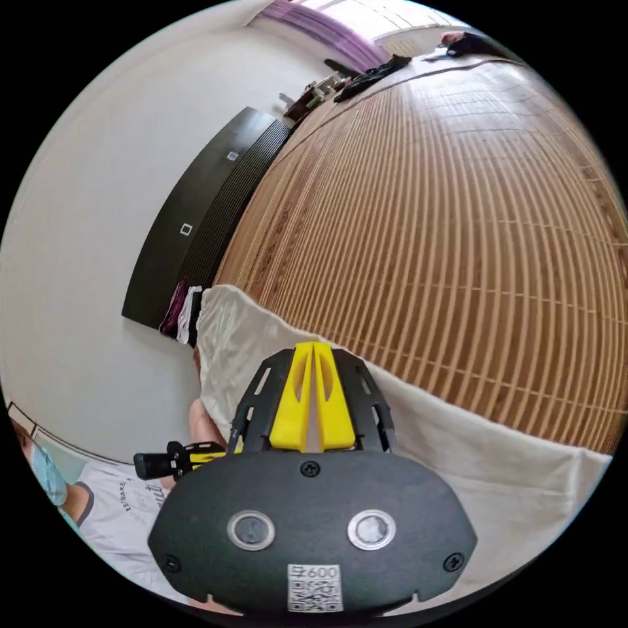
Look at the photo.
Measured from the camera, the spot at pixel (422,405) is 90mm away.
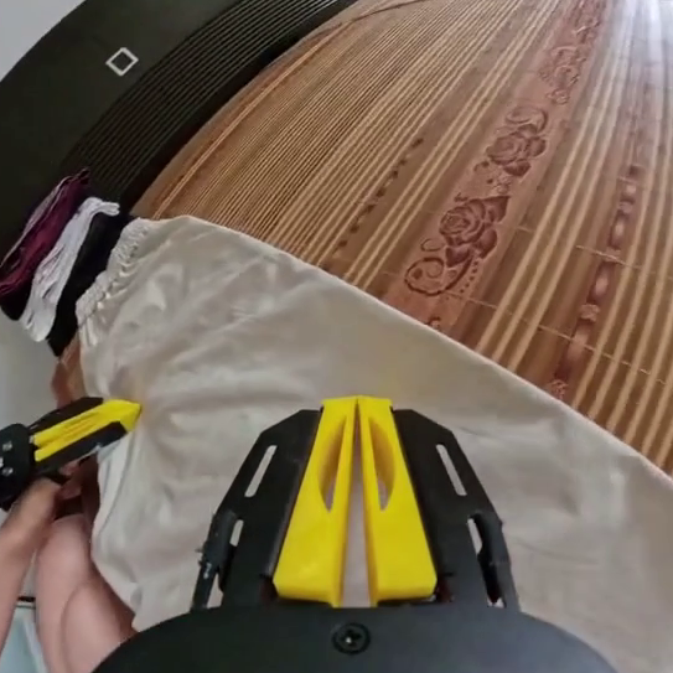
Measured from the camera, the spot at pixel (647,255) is 138mm away.
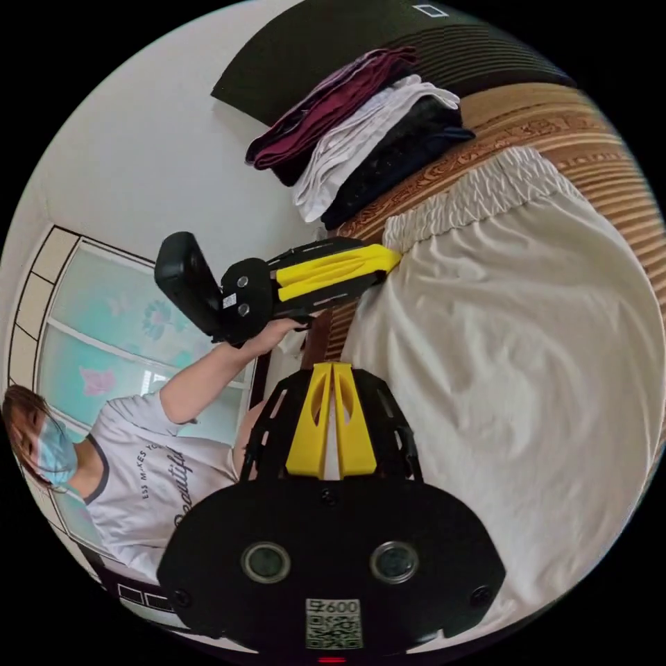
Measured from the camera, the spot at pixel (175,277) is 103mm away.
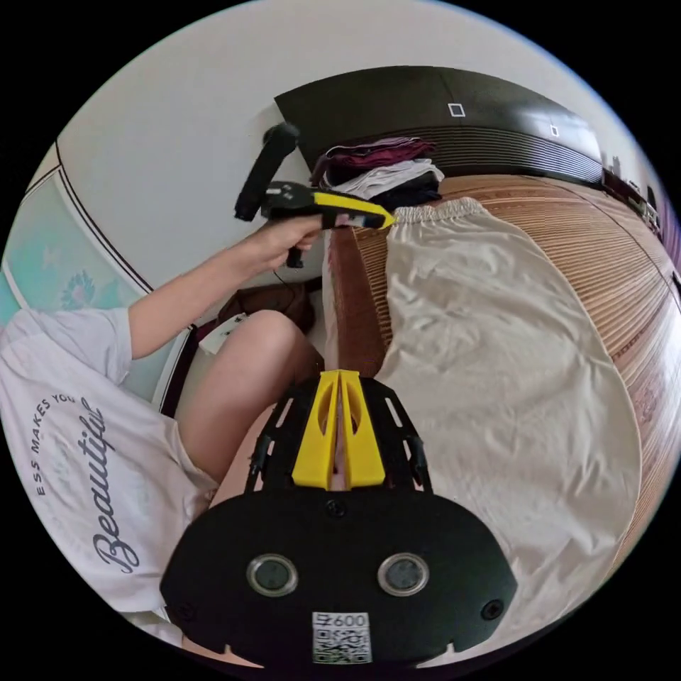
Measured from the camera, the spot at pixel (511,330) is 148mm away.
